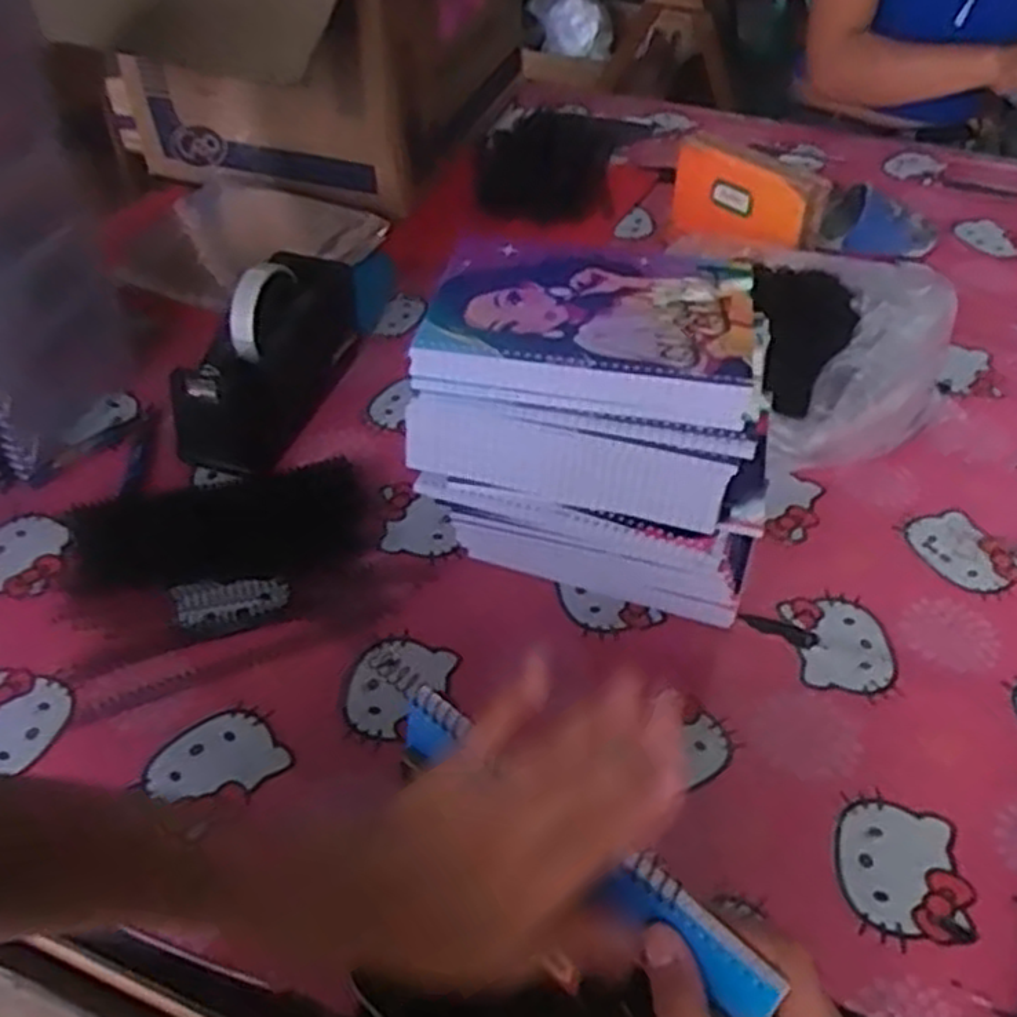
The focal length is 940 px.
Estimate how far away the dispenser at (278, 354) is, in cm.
77.2
